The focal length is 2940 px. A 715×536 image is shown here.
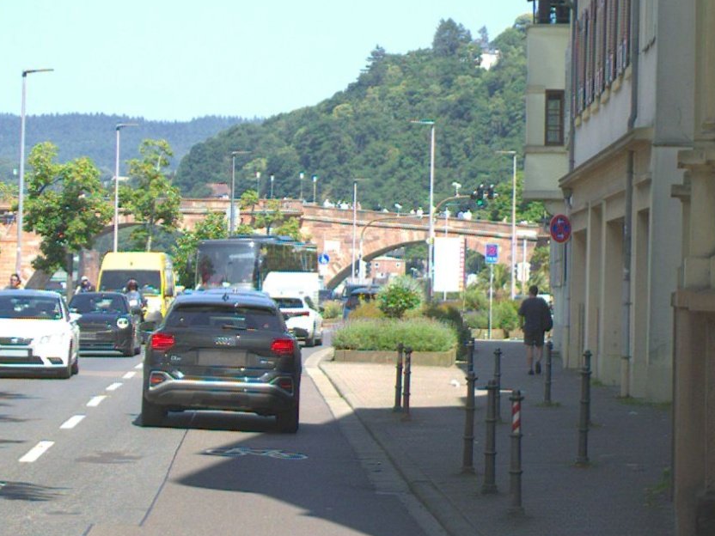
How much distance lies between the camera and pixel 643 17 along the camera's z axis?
49301 mm

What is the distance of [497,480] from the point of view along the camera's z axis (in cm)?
2490

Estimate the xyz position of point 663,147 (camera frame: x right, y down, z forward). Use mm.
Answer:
(4540, -1781, 43896)

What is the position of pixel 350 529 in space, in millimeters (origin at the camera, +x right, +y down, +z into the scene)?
(-51, 1774, 20097)

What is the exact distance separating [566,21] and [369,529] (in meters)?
50.3

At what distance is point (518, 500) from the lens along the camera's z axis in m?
22.5

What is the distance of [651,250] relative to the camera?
145 feet

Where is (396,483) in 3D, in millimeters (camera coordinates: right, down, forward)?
(342, 1845, 25434)

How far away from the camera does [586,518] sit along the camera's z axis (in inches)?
815

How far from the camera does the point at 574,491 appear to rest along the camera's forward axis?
23.3 m

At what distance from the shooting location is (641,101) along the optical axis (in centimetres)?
4954

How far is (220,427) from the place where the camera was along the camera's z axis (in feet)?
107

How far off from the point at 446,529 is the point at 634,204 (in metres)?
29.8

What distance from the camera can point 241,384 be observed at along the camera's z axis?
3184 cm

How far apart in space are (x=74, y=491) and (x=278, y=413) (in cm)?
1040

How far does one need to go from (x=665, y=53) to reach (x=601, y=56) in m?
14.8
